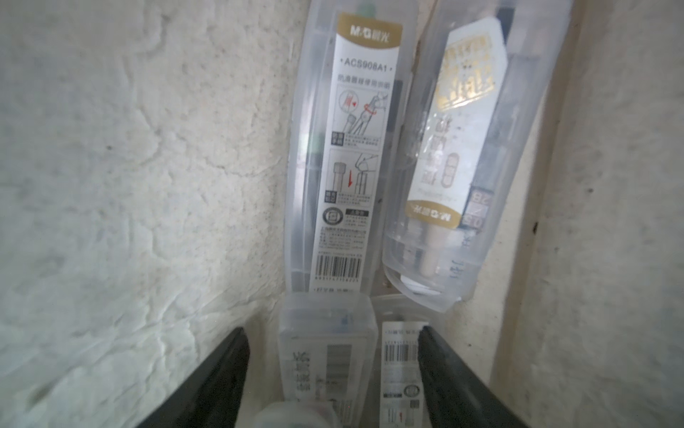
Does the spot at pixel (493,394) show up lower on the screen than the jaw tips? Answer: Yes.
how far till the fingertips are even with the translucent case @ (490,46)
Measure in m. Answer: 0.035 m.
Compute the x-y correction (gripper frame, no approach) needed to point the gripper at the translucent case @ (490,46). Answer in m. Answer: Right: 0.053 m, up: 0.098 m.
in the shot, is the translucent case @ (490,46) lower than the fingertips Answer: No.
